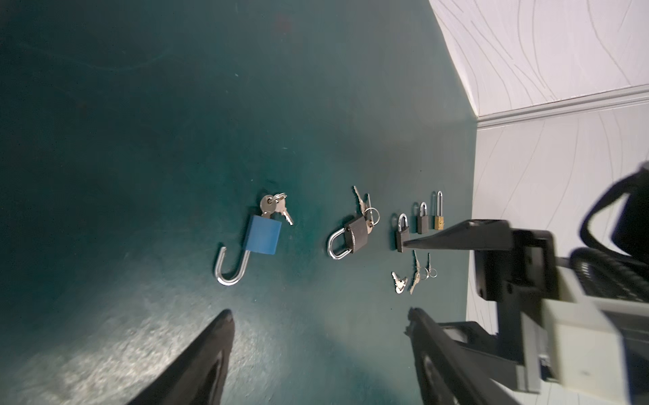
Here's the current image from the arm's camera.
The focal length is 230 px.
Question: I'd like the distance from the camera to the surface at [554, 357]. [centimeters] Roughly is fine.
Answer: I'd say 11 centimeters.

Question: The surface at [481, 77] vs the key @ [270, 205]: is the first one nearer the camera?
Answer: no

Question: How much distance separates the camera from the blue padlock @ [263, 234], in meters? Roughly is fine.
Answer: 0.17 meters.

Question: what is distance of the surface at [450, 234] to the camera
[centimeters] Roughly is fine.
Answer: 20 centimeters, roughly.

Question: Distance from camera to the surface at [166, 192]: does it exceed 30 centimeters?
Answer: no

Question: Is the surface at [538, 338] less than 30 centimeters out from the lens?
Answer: yes

